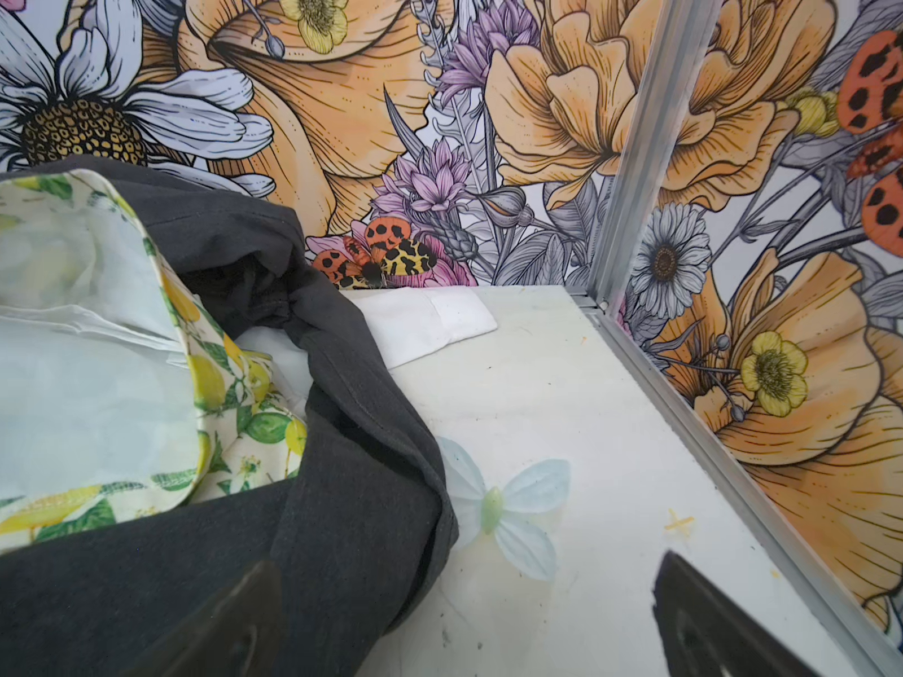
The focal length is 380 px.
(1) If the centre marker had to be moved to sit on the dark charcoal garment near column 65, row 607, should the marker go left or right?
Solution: left
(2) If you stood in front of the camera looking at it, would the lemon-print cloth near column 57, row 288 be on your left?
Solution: no
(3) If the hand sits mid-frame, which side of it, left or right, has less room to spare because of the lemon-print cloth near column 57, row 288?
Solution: left
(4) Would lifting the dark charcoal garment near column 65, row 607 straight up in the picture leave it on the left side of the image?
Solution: yes
